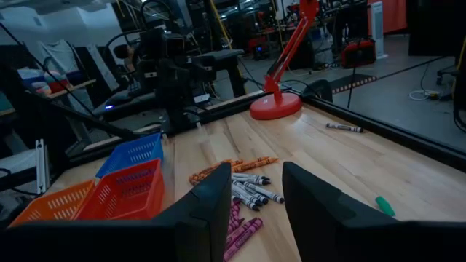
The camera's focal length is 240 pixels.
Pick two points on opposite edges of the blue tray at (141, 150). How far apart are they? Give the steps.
Actual span ≈ 11.9 cm
Edge pixels: (106, 161), (161, 146)
Span in pixels = √((161 - 106)² + (161 - 146)²) = 57 px
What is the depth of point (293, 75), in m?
4.143
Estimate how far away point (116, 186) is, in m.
0.443
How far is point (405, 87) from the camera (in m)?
2.494
